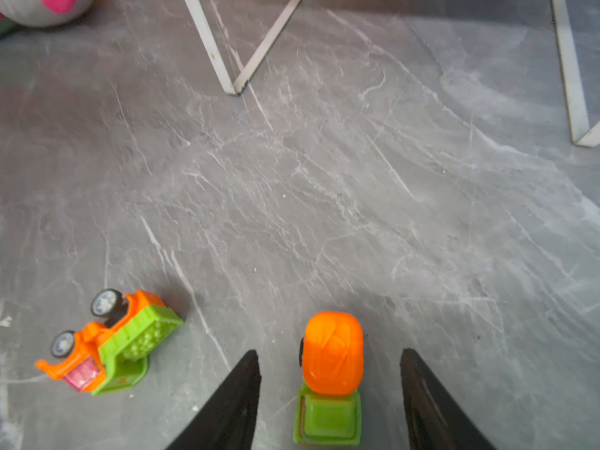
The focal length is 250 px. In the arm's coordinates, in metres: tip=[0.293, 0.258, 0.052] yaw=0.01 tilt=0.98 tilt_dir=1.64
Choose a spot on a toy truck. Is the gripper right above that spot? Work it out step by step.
Toy truck: pixel (104, 352)
Where the gripper would land: (334, 364)
Gap right in the image ≈ -0.108 m
Gap up in the image ≈ 0.004 m
Image right, in the arm's axes = (cos(yaw), sin(yaw)) = (cos(0.01), sin(0.01)) = (1.000, 0.010)
Image up, in the arm's axes = (-sin(yaw), cos(yaw)) = (-0.010, 1.000)
Move = gap right * image right + gap up * image up = -0.108 * (1.000, 0.010) + 0.004 * (-0.010, 1.000) = (-0.108, 0.003) m
New position = tip + move = (0.293, 0.258) + (-0.108, 0.003) = (0.185, 0.261) m
Length of the move = sqrt((-0.108)^2 + 0.003^2) = 0.108 m
Lined up (within 0.02 m)? 0.108 >= 0.02, so no
